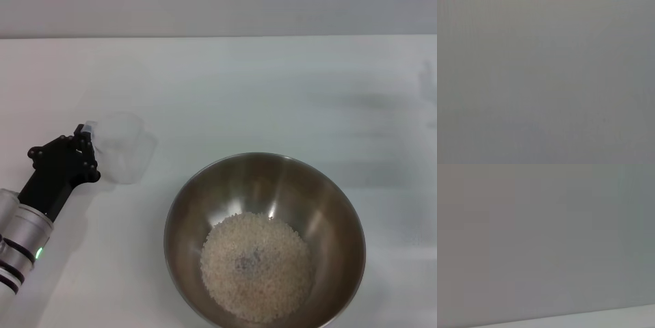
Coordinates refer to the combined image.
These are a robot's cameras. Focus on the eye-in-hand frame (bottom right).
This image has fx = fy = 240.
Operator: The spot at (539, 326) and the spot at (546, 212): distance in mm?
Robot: 233 mm.
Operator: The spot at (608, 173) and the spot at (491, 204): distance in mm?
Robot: 229 mm.
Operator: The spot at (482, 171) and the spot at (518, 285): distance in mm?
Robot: 227 mm.
